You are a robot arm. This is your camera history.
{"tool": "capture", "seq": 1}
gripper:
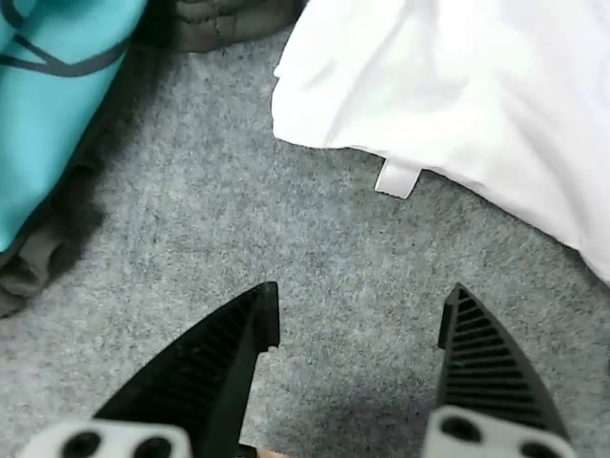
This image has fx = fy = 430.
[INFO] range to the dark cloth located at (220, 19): 5.8 inches
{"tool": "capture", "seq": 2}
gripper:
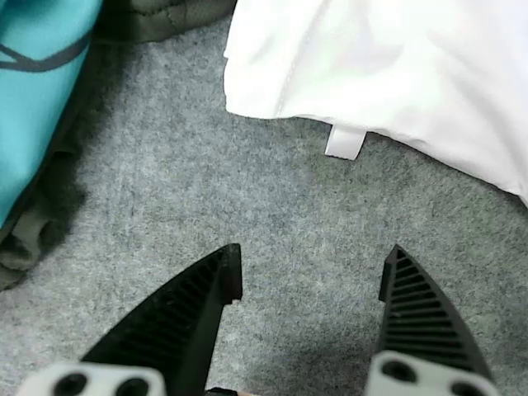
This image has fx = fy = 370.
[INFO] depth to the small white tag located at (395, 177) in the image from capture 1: 7.0 inches
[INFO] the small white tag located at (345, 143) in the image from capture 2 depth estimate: 6.7 inches
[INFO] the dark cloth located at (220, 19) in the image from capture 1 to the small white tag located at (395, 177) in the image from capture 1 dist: 3.5 inches
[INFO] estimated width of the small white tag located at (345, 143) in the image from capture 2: 0.6 inches
